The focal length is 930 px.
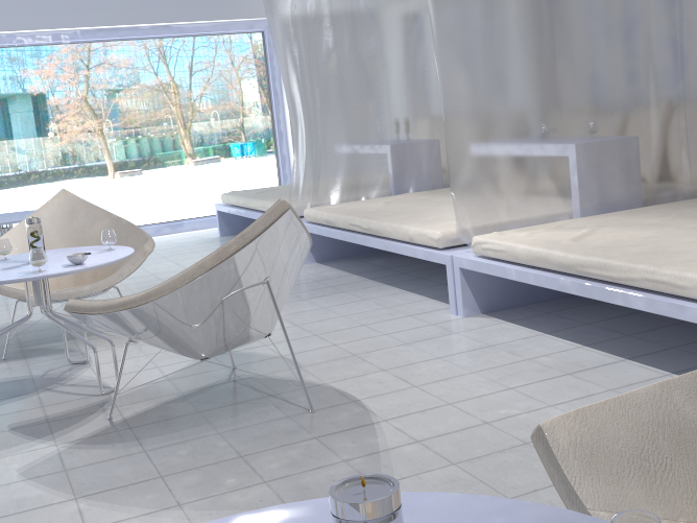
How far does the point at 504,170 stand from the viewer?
14.7 ft

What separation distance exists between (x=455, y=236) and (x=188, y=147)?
263 inches

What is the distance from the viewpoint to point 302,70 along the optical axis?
630 centimetres

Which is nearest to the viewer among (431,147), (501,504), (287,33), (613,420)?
(501,504)

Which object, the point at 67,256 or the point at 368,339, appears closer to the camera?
the point at 67,256

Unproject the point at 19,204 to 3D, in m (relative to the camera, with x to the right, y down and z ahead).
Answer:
(-3.54, -0.62, 10.07)

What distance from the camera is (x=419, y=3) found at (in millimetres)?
6655

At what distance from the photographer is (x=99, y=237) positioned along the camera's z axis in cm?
508

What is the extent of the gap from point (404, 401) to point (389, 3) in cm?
401

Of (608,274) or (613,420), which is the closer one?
(613,420)

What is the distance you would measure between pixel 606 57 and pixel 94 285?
111 inches

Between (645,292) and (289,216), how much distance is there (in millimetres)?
1278

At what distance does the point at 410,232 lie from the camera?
15.8 ft

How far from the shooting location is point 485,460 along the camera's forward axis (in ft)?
8.81

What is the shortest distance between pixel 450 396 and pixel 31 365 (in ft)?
7.02

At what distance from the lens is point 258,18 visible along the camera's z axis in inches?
356

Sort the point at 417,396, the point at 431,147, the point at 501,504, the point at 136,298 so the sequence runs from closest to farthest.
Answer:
the point at 501,504
the point at 136,298
the point at 417,396
the point at 431,147

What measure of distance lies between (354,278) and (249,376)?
79.0 inches

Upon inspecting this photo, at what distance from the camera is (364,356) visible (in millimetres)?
3936

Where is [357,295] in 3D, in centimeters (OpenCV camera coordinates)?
(5, 19, 520)

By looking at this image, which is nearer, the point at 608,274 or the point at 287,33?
the point at 608,274

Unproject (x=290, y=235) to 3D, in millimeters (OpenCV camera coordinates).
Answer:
(-204, -93, 3271)

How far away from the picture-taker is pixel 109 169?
1039 cm
